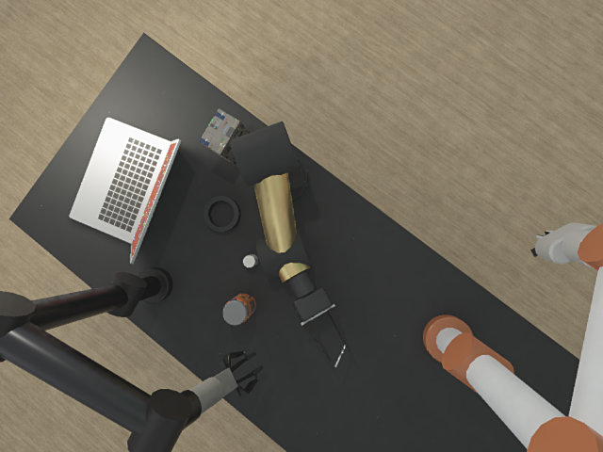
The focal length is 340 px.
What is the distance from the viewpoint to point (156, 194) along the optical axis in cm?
83.2

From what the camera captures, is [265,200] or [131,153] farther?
[131,153]

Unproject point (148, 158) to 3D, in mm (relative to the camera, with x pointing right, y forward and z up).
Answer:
(-454, 1010, 200)

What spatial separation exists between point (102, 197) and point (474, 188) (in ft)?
5.147

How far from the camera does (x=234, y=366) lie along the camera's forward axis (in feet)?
2.555

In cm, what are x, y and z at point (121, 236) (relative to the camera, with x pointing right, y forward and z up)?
(-53.7, 101.5, -3.2)

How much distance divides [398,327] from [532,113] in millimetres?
1355

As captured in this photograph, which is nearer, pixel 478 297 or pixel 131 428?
pixel 131 428

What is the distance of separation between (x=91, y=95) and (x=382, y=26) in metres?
1.556

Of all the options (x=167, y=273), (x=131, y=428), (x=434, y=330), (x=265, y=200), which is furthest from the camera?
(x=167, y=273)

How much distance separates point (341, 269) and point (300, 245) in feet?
0.566

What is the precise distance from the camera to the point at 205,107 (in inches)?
39.78

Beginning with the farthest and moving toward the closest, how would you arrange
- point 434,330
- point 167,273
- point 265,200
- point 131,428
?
point 167,273, point 434,330, point 265,200, point 131,428

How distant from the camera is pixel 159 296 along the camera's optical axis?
0.978m

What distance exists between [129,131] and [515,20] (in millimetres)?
1815

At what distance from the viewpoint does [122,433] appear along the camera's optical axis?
1.783 metres

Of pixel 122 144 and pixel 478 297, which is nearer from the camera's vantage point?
pixel 478 297

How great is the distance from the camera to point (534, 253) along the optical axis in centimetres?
78.3

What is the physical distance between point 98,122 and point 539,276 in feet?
6.313

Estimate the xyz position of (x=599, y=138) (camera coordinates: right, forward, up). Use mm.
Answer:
(1404, 1605, 410)

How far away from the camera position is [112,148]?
102.1 cm

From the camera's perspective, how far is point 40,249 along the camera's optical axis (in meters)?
1.836

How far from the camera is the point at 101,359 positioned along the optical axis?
1799mm
